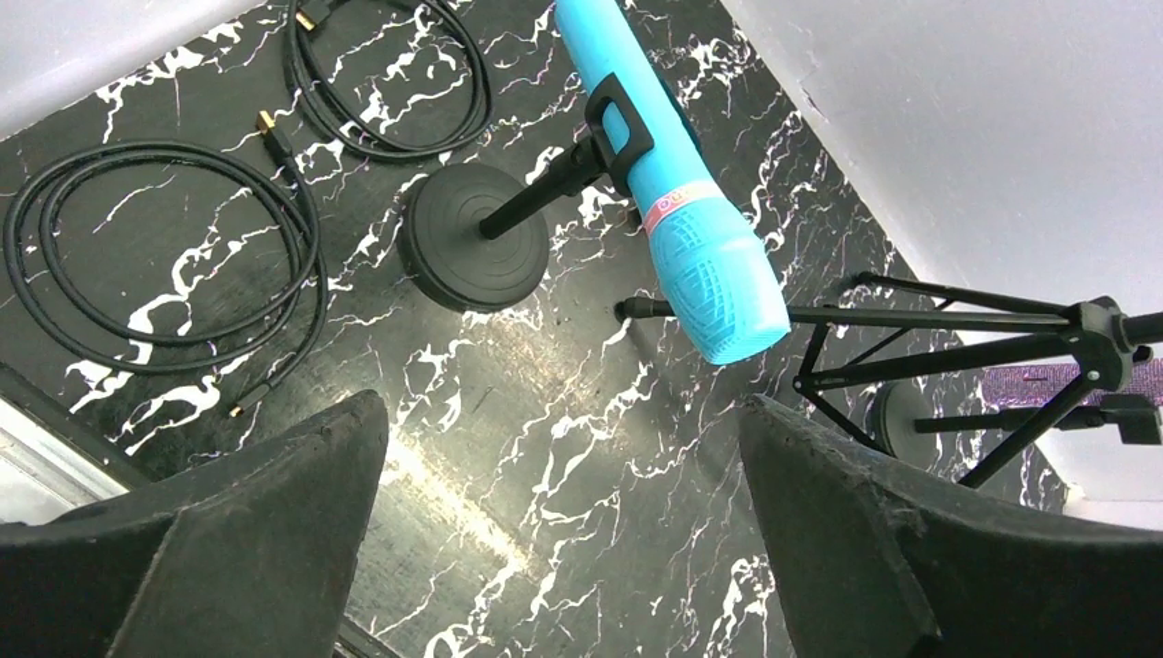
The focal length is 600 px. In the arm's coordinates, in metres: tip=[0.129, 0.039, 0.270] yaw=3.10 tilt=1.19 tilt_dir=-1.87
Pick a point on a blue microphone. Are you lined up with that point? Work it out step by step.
Blue microphone: pixel (672, 180)
Where the gripper would land if it went straight down: (341, 448)
Offset right in the image ≈ 0.080 m
Offset up in the image ≈ 0.103 m
Image right, in the arm's axes = (cos(yaw), sin(yaw)) = (cos(3.10), sin(3.10)) = (-0.999, 0.042)
Image up, in the arm's axes = (-sin(yaw), cos(yaw)) = (-0.042, -0.999)
Move = offset right · image right + offset up · image up = 0.080 · (-0.999, 0.042) + 0.103 · (-0.042, -0.999) = (-0.084, -0.100) m
Goal = tip + move = (0.129, 0.039) + (-0.084, -0.100) = (0.045, -0.061) m
Distance to move = √((-0.084)² + (-0.100)²) = 0.131 m
Lined up (within 0.02 m)? 0.131 ≥ 0.02, so no
